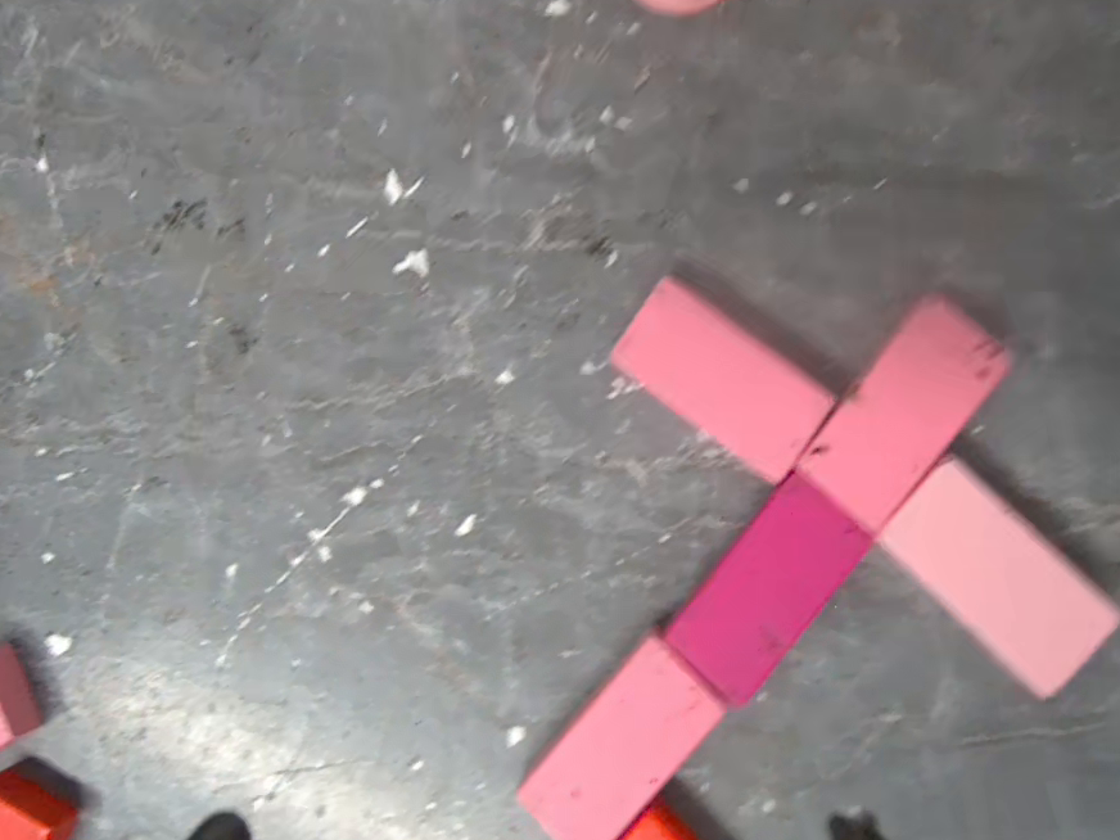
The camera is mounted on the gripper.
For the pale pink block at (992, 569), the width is 3.0cm.
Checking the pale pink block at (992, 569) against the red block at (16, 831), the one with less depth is the pale pink block.
